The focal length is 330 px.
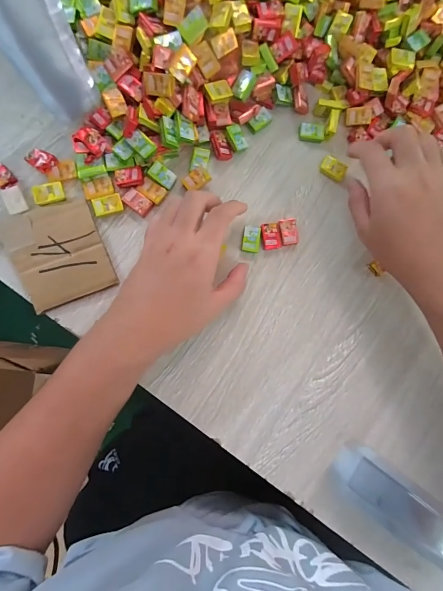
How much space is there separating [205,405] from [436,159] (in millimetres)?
302

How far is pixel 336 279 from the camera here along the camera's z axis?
13.16 inches

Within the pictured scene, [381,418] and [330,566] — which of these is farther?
[381,418]

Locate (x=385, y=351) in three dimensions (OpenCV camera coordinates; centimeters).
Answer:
(17.2, 5.8, 33.4)

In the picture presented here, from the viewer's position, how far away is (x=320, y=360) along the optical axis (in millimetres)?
327

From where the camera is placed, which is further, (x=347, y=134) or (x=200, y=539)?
(x=347, y=134)

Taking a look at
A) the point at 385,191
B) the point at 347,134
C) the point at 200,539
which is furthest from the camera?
the point at 347,134

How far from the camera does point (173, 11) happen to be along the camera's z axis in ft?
0.927

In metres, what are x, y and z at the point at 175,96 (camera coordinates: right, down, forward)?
(-0.041, -0.181, 0.293)

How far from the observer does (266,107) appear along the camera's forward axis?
1.106 ft

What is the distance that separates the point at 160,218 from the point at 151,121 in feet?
0.312

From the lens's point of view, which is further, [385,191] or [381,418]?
[381,418]

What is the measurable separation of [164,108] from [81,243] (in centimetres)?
14.6

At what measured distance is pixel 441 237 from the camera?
263 millimetres

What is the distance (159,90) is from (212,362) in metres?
0.253

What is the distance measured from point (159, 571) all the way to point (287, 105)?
0.441m

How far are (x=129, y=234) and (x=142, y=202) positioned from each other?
34mm

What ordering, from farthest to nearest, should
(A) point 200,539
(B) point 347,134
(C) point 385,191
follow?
(B) point 347,134
(A) point 200,539
(C) point 385,191

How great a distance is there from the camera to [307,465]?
1.041 feet

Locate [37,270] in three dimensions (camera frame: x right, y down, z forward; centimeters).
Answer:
(-16.7, -2.3, 30.3)

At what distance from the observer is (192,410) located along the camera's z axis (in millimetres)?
313

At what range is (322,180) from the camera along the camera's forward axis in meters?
0.341

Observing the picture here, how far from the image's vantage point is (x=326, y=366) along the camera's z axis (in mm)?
326
